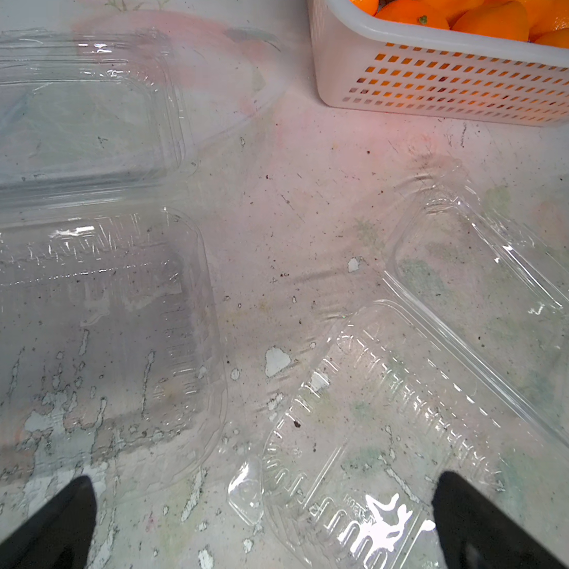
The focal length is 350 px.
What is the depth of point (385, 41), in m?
0.218
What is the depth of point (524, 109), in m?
0.314
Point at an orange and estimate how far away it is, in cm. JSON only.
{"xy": [497, 21], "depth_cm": 28.4}
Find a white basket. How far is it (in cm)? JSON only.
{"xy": [384, 66], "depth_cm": 25.2}
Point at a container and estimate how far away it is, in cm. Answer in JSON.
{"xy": [0, 267], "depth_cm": 23.5}
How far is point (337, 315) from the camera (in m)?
0.275
